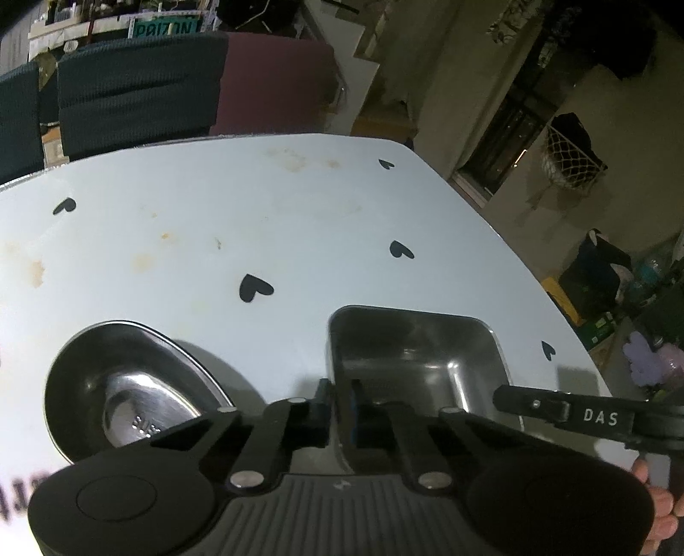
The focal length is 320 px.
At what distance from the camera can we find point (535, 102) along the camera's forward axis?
1.641 meters

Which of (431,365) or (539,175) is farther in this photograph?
(539,175)

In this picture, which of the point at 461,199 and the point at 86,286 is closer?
the point at 86,286

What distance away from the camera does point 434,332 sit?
221 mm

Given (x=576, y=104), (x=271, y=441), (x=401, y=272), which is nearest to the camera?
(x=271, y=441)

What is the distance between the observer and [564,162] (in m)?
1.176

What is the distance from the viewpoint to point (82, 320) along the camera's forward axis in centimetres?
16.9

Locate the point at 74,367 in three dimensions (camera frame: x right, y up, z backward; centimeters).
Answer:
(-14.1, -2.9, -12.3)

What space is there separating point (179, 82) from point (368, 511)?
2.582 ft

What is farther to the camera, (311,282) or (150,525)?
(311,282)

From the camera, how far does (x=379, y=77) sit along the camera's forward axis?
2025 mm

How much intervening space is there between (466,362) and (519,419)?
64mm

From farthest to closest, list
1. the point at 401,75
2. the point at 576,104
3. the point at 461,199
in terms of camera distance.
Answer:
the point at 401,75 > the point at 576,104 > the point at 461,199

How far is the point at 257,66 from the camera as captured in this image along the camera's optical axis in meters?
1.220

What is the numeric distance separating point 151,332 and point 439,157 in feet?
9.090

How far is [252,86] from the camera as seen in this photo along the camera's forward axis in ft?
4.258

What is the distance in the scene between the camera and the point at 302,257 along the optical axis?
269 millimetres

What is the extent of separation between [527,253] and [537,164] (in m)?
0.663

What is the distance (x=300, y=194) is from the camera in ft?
1.059

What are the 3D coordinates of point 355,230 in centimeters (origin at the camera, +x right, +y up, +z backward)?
(1.4, 8.3, -31.6)

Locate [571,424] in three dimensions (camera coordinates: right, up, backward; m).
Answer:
(0.117, -0.057, -0.125)

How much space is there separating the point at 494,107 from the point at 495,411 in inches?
100.13

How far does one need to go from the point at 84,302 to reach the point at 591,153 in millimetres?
1919
